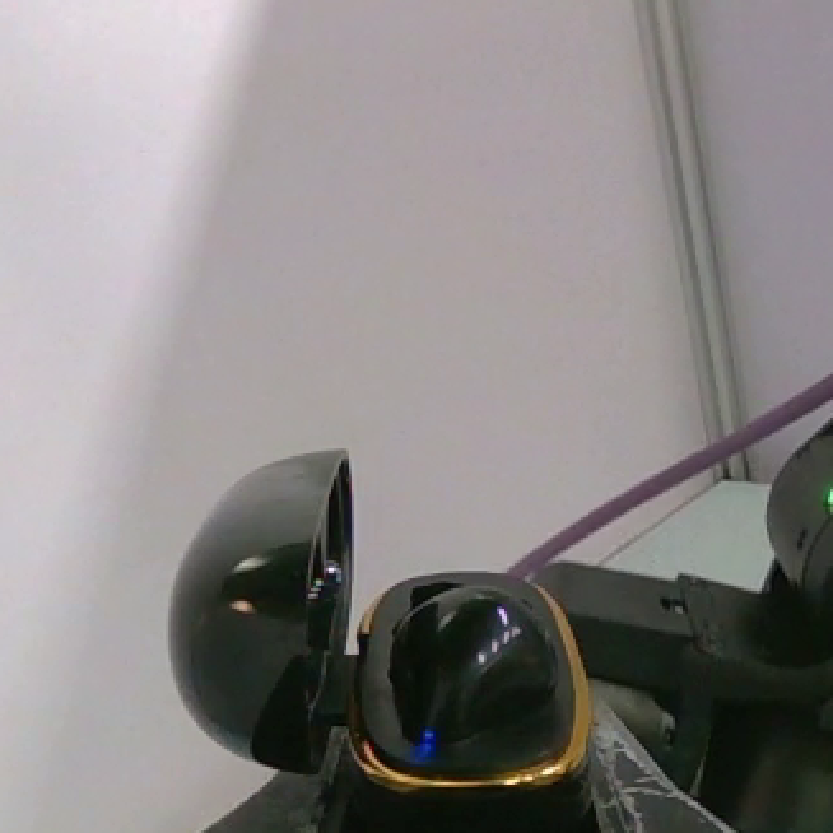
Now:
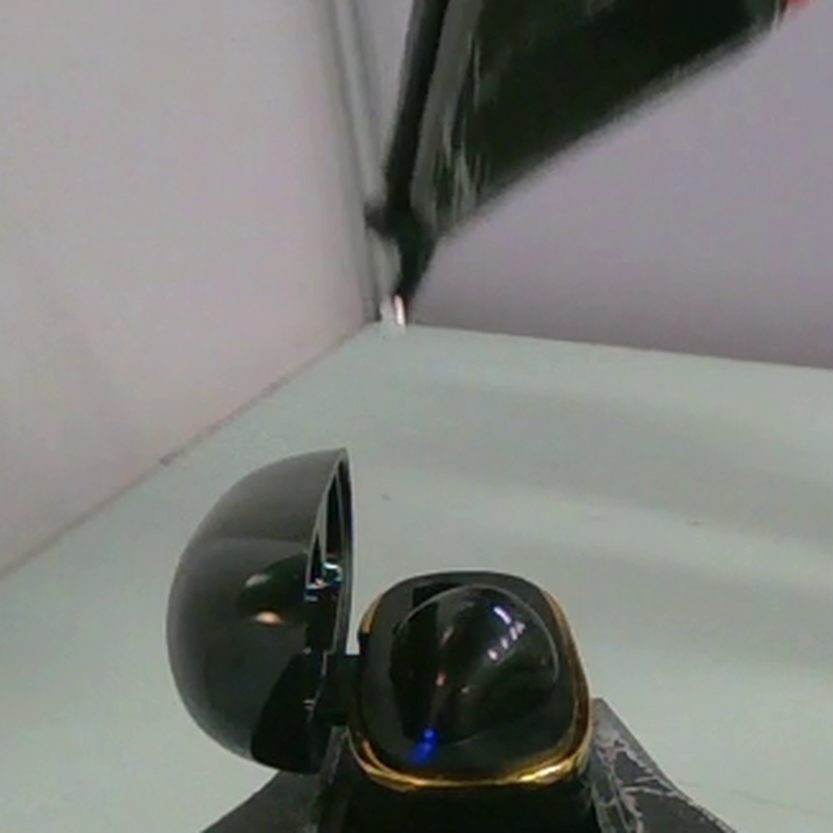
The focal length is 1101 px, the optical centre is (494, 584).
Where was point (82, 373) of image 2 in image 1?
[464, 536]
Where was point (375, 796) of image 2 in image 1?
on the gripper
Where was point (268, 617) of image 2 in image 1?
moved
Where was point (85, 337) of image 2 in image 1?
[467, 505]
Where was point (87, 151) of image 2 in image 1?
[476, 350]
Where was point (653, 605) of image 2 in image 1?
out of view
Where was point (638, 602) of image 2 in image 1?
out of view
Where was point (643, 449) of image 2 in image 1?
out of view
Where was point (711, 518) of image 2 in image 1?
out of view
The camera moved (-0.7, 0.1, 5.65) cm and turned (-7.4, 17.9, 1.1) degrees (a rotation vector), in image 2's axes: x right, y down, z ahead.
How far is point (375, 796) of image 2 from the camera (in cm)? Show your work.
Match in image 1: it moves with the camera, so can't triangulate
Depth by eye ≈ 9.9 cm
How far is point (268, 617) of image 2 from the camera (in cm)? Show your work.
Match in image 1: it moved, so can't triangulate
Depth by eye ≈ 9.8 cm
